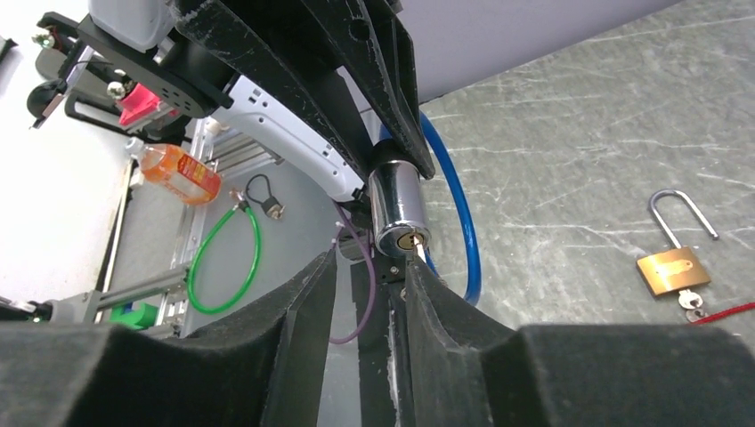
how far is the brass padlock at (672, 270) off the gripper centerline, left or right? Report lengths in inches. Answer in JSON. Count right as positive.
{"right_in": 13.2}
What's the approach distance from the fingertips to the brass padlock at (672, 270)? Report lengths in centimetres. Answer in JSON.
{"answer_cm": 14.9}
